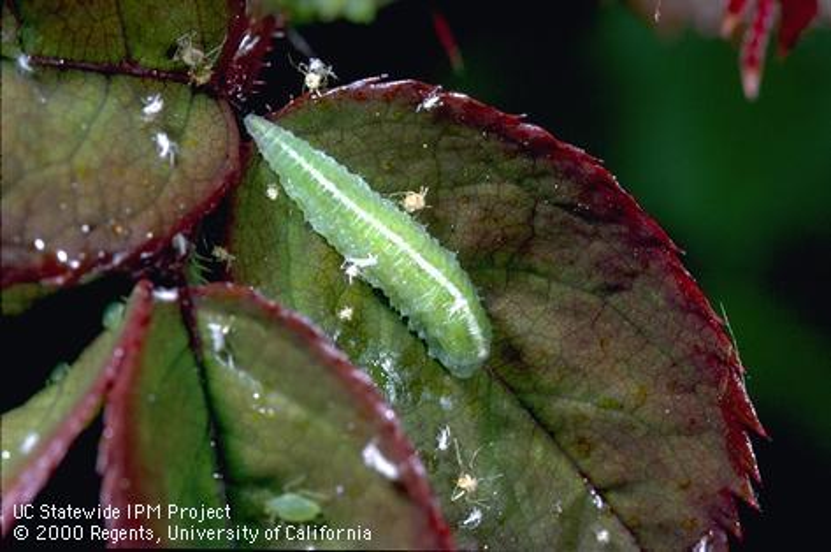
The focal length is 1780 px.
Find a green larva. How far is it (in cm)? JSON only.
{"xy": [382, 248], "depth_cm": 6.4}
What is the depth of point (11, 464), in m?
0.056
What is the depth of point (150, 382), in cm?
5.6
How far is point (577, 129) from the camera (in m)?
0.074
